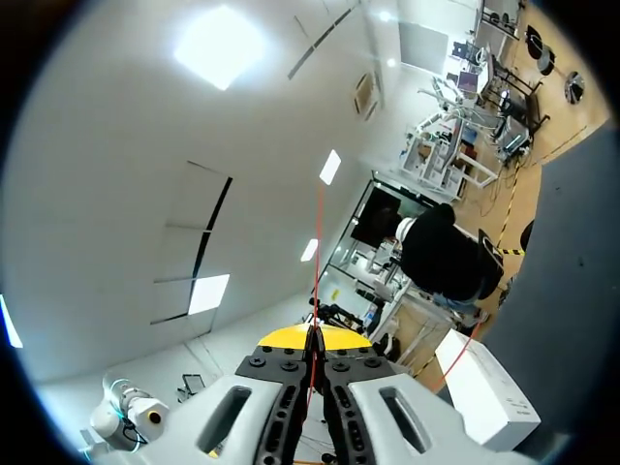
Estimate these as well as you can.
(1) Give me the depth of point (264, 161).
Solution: Approx. 85.7 in.
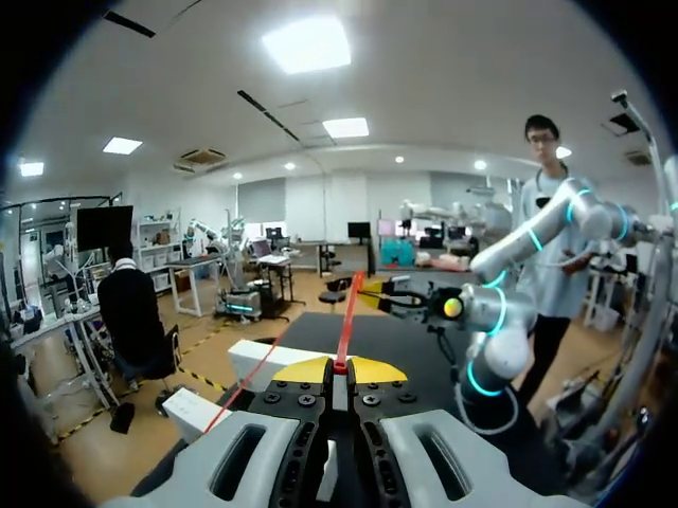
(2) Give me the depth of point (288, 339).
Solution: Approx. 27.9 in.
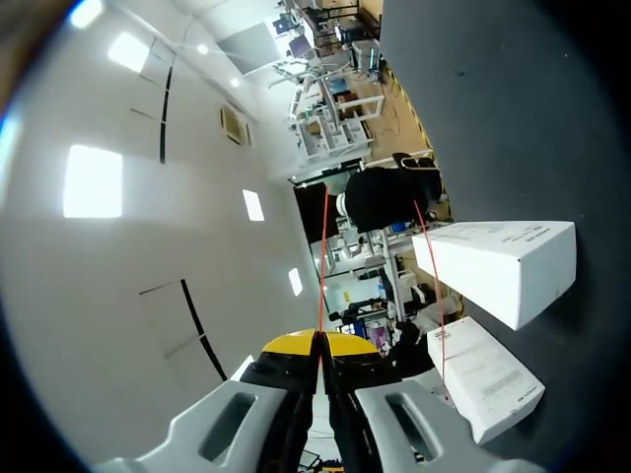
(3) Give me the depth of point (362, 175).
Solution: Approx. 55.7 in.
